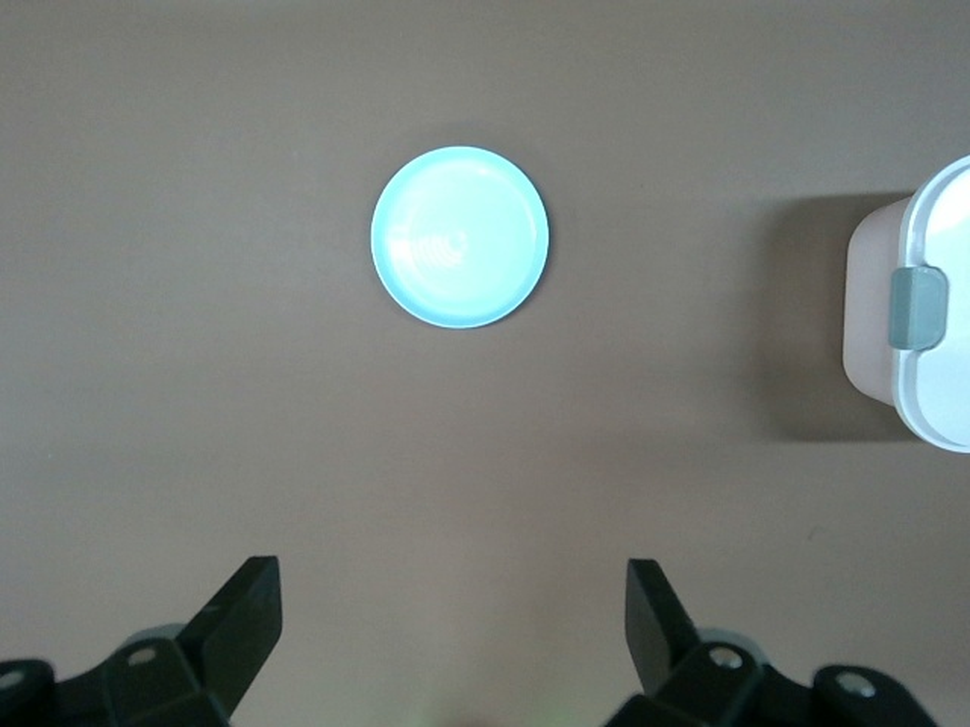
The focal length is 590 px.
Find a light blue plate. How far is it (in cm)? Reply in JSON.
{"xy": [459, 227], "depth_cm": 61.9}
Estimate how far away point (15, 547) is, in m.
0.708
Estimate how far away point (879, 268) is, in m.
0.518
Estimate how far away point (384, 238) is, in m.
0.619
